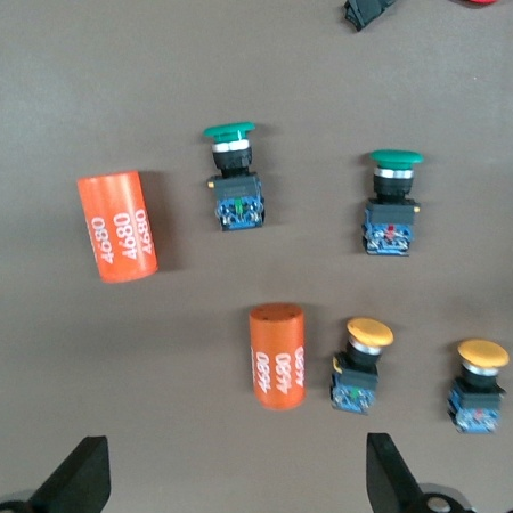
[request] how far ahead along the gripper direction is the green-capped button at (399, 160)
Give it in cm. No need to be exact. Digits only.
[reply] 17
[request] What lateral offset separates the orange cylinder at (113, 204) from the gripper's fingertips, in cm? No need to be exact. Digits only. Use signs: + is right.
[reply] -10
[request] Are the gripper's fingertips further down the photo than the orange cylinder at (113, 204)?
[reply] Yes
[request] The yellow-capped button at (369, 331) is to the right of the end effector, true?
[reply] Yes
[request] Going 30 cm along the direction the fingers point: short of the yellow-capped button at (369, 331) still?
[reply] No
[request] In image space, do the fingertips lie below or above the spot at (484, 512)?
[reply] Above
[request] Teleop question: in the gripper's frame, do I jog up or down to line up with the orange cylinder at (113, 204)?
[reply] up
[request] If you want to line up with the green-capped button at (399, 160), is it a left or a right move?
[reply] right
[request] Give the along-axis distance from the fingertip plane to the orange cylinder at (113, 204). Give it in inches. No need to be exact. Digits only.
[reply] 7
